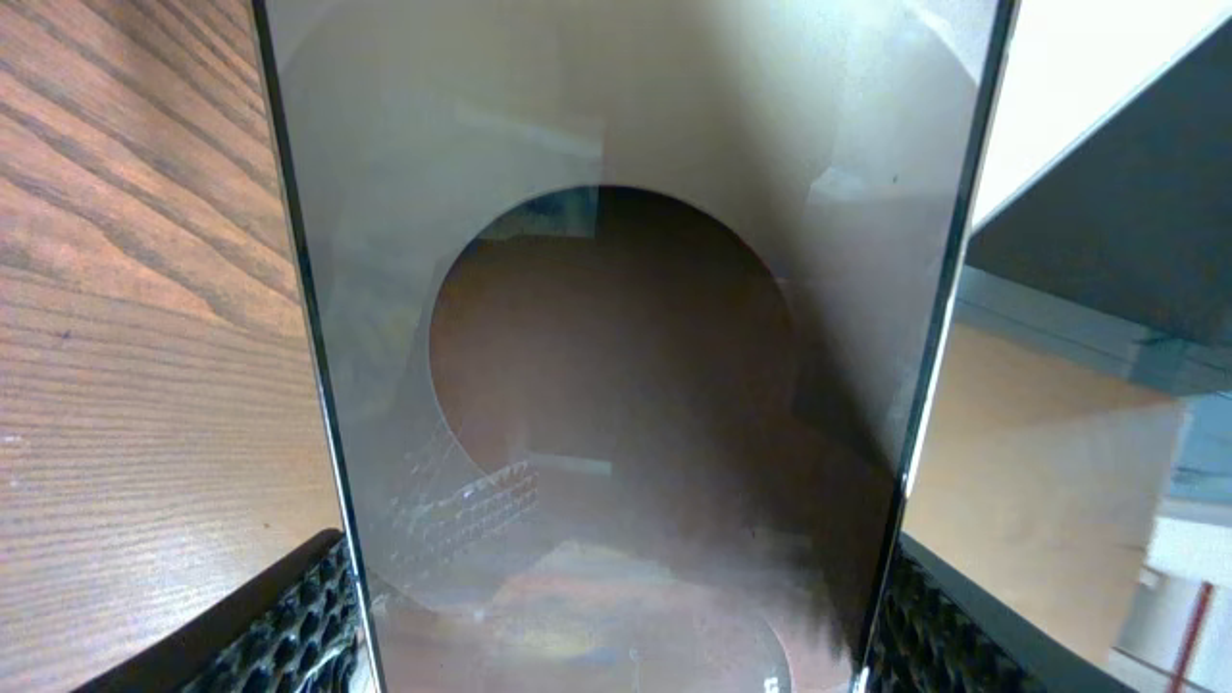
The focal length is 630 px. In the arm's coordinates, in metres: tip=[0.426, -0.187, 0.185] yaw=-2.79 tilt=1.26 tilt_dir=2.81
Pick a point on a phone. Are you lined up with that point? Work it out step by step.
Phone: at (616, 347)
Going straight down, the gripper lands at: (615, 568)
Error right in the image ≈ 0.022 m
Error up in the image ≈ 0.028 m
Image right, in the arm's axes = (cos(yaw), sin(yaw)) = (cos(-2.79), sin(-2.79)) = (-0.939, -0.344)
Image up, in the arm's axes = (-sin(yaw), cos(yaw)) = (0.344, -0.939)
Move = error right × image right + error up × image up = 0.022 × (-0.939, -0.344) + 0.028 × (0.344, -0.939) = (-0.011, -0.034) m
New position = tip + move = (0.426, -0.187) + (-0.011, -0.034) = (0.415, -0.221) m
Length of the move = √((-0.011)² + (-0.034)²) = 0.036 m
Lined up (within 0.02 m)? 0.036 ≥ 0.02, so no
